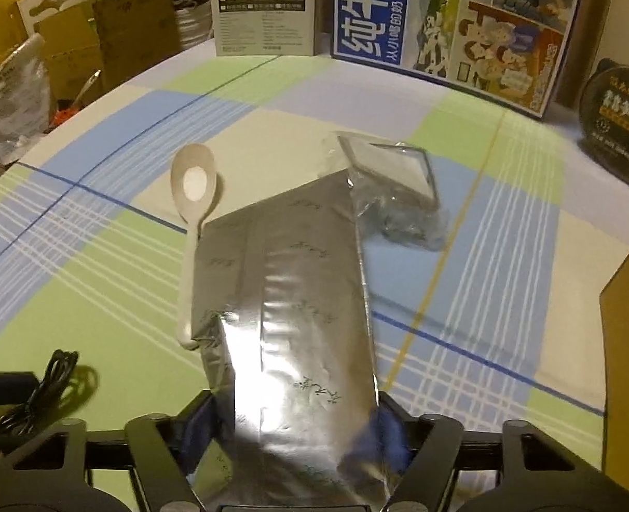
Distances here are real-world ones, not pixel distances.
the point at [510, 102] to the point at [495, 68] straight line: 2 in
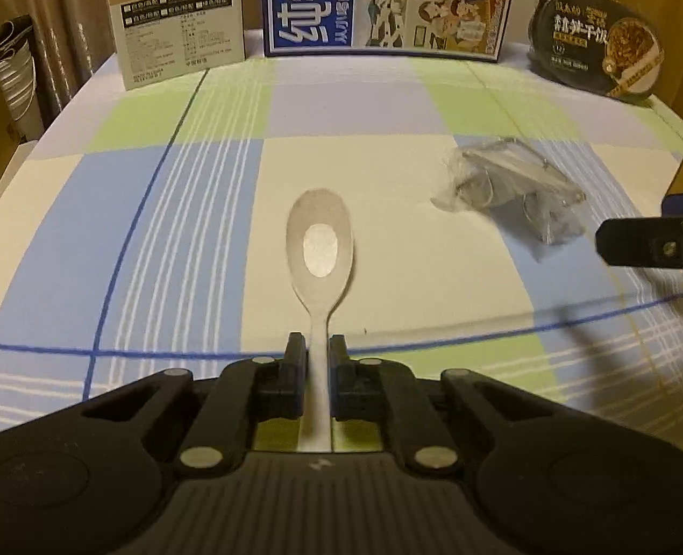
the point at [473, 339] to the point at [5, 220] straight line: 12 in
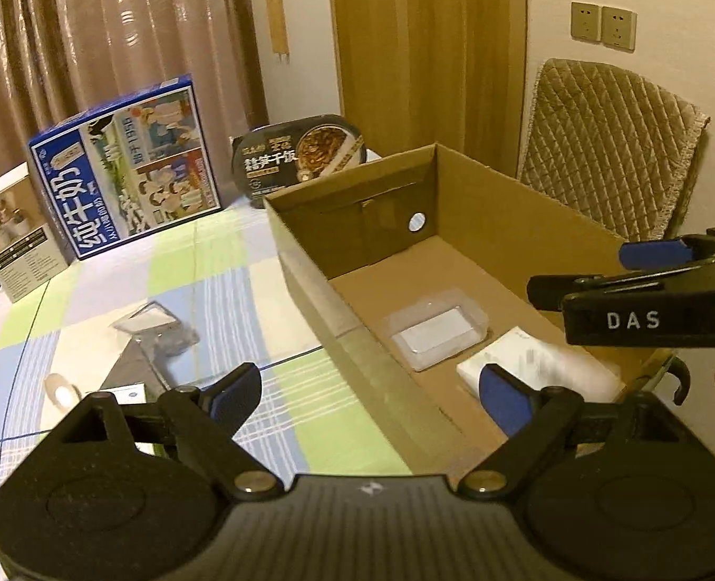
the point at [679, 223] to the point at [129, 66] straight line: 66 in
